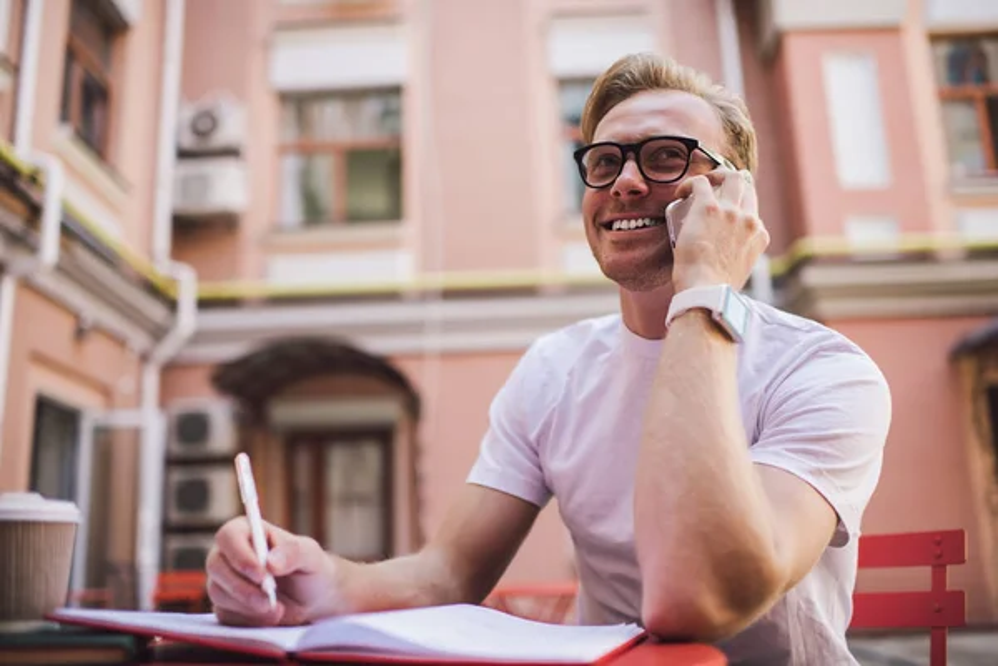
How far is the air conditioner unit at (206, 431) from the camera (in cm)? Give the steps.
Opposite edges: (167, 427), (236, 427)
True size ≈ 34.3 cm
Apparent size = 236 - 167 = 69 px
Focal length ≈ 900 px
Depth = focal length * true size / apparent size = 900 * 34.3 / 69 = 447.4 cm
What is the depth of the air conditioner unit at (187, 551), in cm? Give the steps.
Opposite edges: (163, 546), (211, 546)
True size ≈ 22.8 cm
Apparent size = 211 - 163 = 48 px
Depth = focal length * true size / apparent size = 900 * 22.8 / 48 = 427.5 cm
